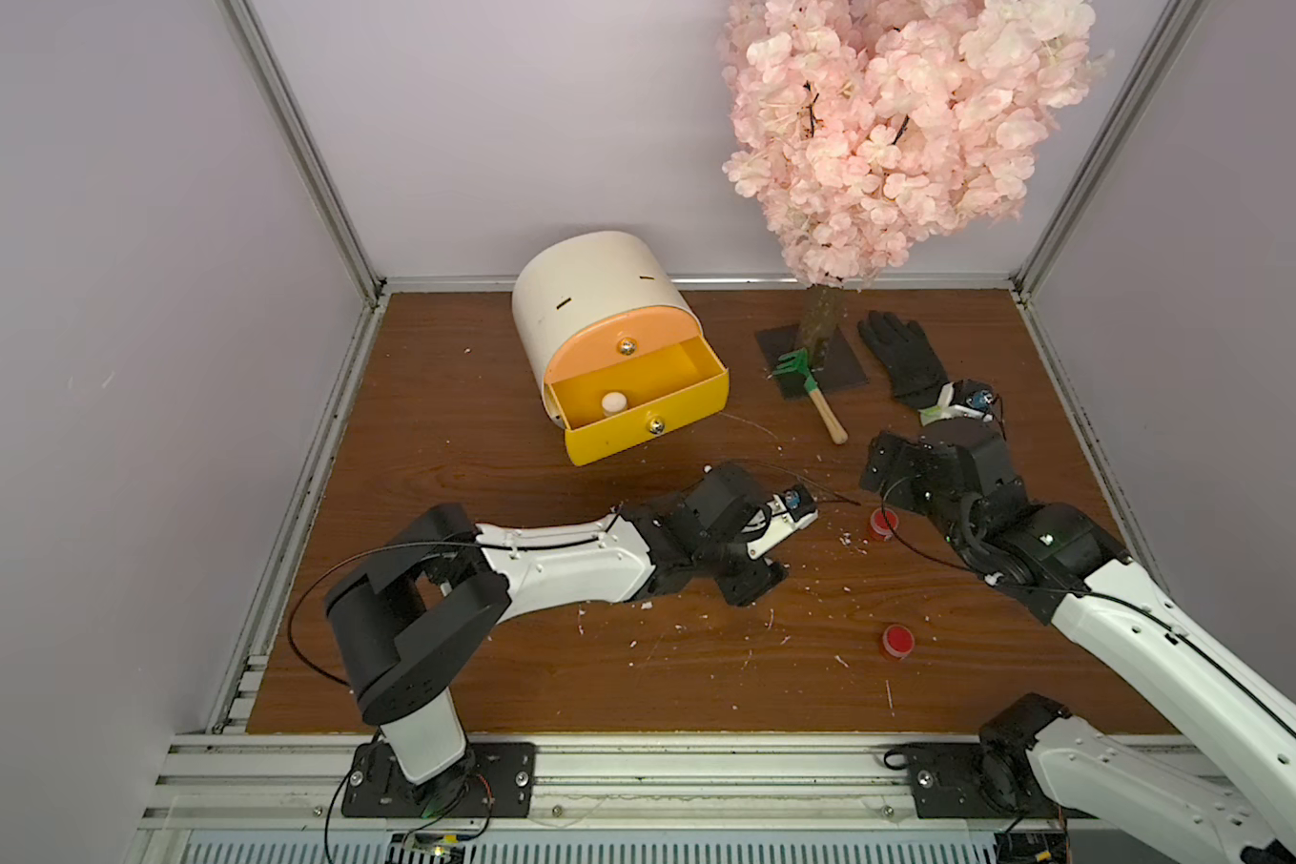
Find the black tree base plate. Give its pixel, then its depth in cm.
(837, 367), 110.5 cm
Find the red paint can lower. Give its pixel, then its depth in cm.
(898, 639), 81.4 cm
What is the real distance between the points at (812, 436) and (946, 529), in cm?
41.6
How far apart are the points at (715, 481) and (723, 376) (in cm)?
23.0
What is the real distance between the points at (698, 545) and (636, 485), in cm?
31.8
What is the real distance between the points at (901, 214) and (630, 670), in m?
0.602
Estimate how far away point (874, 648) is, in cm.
83.7
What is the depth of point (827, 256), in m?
0.828
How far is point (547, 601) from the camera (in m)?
0.542
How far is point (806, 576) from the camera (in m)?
0.898
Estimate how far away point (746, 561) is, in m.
0.761
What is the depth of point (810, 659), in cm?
83.0
